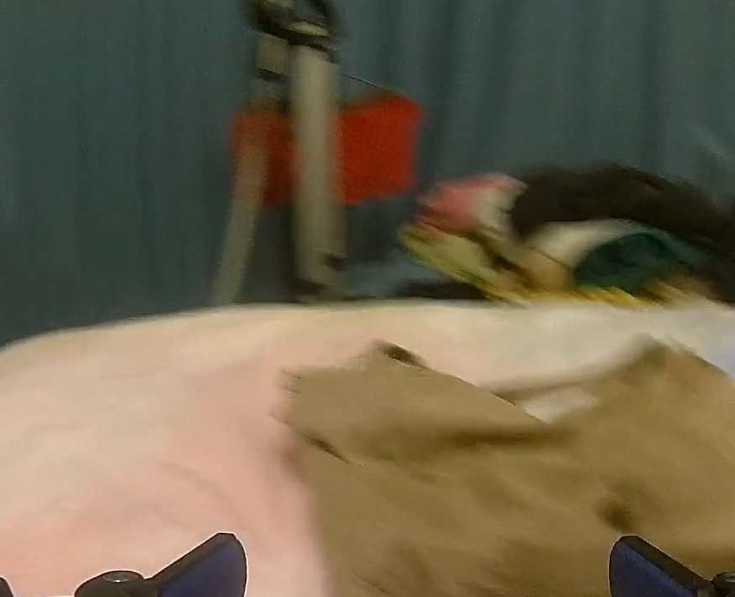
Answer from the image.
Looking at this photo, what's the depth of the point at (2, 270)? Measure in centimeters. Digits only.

139.8

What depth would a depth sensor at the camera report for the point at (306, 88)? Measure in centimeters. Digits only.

91.3

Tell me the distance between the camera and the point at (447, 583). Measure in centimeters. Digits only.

19.0

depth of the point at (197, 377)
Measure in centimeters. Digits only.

39.8

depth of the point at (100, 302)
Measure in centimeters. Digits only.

145.3

